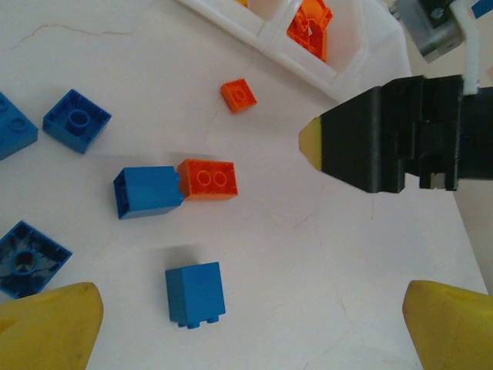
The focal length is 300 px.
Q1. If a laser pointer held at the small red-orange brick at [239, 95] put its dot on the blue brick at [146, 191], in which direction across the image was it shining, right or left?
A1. left

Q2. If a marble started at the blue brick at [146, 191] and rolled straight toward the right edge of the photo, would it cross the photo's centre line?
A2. yes

